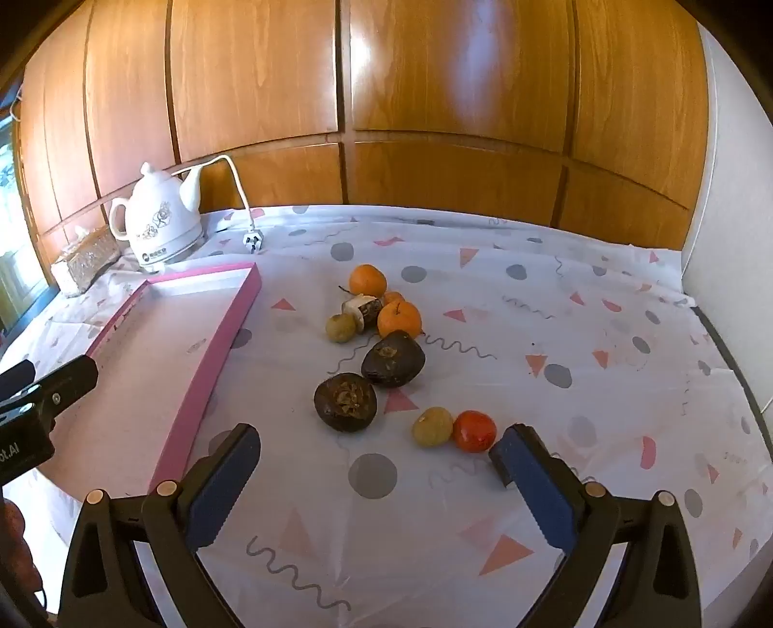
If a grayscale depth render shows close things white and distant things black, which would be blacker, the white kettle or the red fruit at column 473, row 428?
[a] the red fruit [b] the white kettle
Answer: b
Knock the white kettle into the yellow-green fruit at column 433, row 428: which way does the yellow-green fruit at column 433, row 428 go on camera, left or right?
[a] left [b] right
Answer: b
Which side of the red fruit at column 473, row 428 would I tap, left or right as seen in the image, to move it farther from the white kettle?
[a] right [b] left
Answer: b
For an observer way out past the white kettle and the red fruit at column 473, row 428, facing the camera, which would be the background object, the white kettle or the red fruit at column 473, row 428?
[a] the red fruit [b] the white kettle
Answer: a
